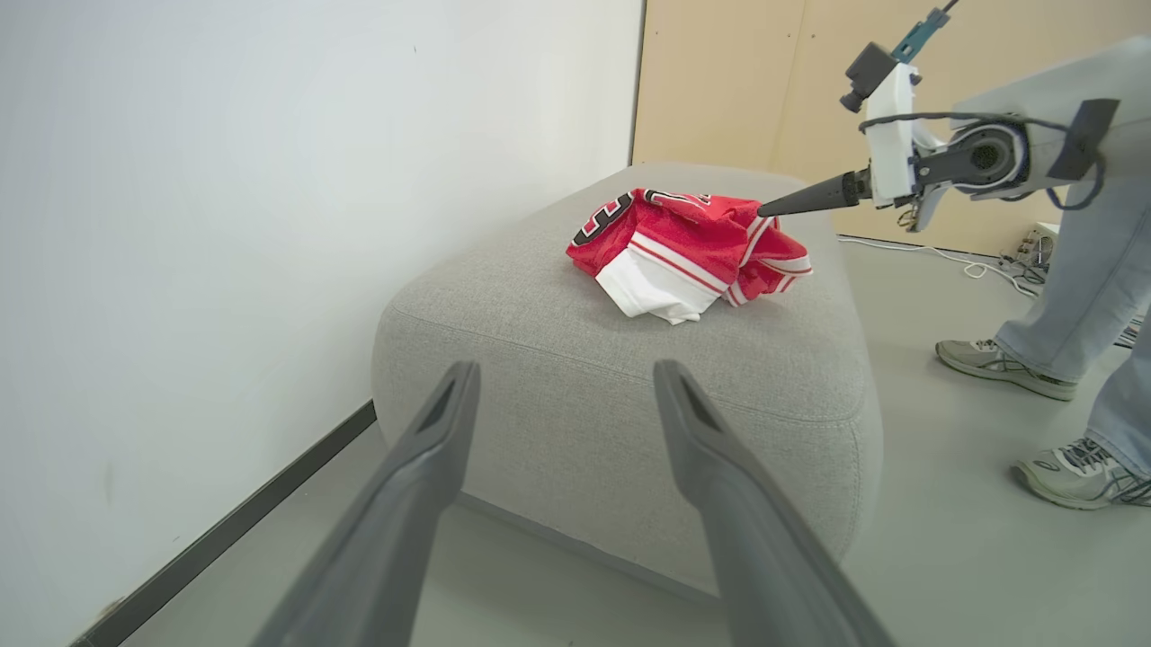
How much does the clothing at 677,250 measure along its longest side (inches)? Roughly is fine. Return JSON.
=> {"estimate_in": 9}
Looking at the clothing at 677,250, how wide is it (inches)? Roughly is fine. Return JSON.
=> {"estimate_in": 5}
Distance of the clothing at 677,250 from the lens (inches)? Roughly is fine. Return JSON.
=> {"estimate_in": 16}
